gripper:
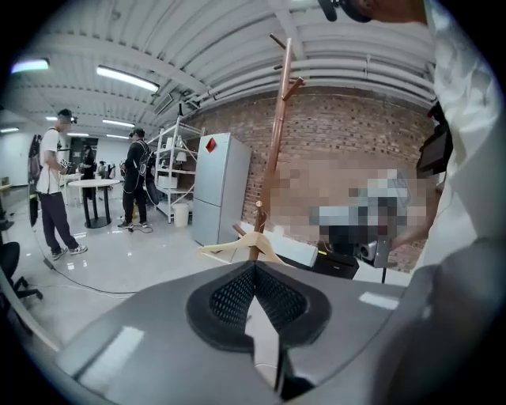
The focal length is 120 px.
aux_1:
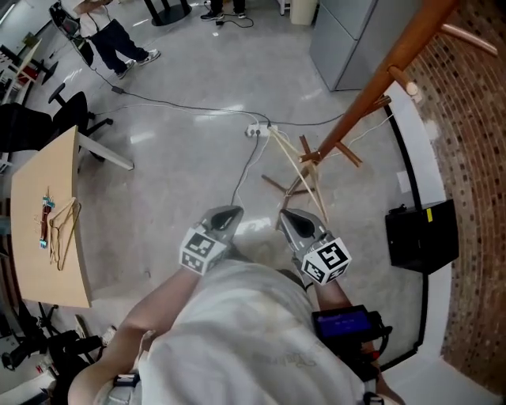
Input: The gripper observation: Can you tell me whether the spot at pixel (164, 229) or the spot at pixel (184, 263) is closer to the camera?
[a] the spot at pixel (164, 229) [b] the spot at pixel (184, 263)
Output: [b] the spot at pixel (184, 263)
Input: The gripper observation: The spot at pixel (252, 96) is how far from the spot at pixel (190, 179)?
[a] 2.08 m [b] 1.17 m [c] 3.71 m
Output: [a] 2.08 m
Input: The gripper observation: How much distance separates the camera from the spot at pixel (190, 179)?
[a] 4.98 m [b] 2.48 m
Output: [b] 2.48 m
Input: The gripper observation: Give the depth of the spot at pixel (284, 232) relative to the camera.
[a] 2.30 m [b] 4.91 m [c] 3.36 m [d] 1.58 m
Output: [d] 1.58 m
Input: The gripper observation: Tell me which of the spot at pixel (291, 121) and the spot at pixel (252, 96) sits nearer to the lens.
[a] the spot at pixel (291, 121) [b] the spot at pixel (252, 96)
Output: [a] the spot at pixel (291, 121)
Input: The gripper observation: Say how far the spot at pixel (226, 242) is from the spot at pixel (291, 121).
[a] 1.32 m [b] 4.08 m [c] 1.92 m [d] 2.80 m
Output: [c] 1.92 m
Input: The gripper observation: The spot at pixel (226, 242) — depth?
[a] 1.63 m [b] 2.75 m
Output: [a] 1.63 m
